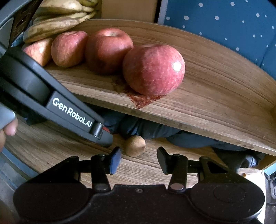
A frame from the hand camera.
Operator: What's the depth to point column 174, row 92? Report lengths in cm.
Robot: 15.5
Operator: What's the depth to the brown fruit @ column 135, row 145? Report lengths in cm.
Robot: 15.5
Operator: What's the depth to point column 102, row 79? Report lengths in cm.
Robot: 15.7
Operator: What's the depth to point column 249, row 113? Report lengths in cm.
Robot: 15.0
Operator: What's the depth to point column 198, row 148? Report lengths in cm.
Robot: 18.2
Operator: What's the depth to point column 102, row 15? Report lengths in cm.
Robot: 15.7
